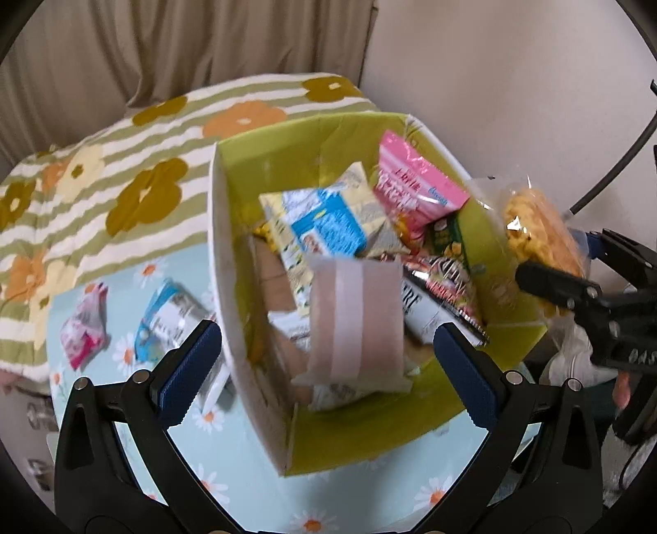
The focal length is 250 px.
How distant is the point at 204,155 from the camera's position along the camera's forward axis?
65.7 cm

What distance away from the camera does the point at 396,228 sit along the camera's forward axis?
10.62 inches

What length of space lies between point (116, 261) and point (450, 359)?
2.152 feet

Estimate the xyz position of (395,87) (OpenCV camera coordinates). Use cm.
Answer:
(30.2, -74.2, 93.6)

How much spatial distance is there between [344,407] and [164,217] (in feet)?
1.942

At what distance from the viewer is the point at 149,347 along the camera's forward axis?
0.620 ft

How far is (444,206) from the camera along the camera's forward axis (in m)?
0.242

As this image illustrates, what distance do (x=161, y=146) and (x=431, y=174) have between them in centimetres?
84.9

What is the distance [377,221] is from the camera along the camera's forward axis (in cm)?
21.3

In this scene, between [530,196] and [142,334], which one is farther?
[142,334]

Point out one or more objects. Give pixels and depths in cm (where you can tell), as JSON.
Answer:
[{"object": "frosted pink snack pack", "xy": [355, 325], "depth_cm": 15.7}, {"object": "green cardboard box", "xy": [370, 427], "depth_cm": 15.0}, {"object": "light-blue daisy cloth", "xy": [230, 473]}]

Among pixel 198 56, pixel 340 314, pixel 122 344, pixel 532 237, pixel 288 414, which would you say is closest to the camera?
pixel 532 237

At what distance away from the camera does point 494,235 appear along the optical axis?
0.211 meters

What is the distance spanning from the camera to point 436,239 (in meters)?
0.293

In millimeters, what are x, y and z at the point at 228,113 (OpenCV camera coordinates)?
(-361, -502, 764)

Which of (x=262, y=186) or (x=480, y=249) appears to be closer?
(x=480, y=249)

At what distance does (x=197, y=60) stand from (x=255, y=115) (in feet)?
1.932

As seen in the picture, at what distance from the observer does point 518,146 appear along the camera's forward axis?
53.4 centimetres
